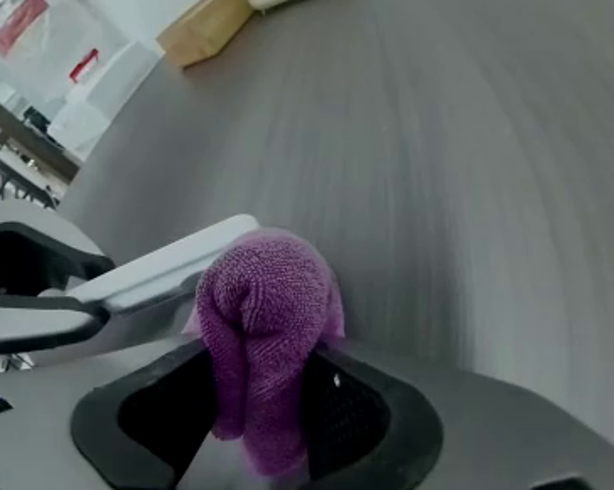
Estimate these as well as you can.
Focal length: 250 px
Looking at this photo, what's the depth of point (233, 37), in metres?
0.381
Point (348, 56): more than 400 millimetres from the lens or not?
no
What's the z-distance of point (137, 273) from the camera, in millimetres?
112
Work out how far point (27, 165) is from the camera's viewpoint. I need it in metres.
1.561
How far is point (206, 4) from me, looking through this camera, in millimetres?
306
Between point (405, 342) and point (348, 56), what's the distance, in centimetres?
26.6
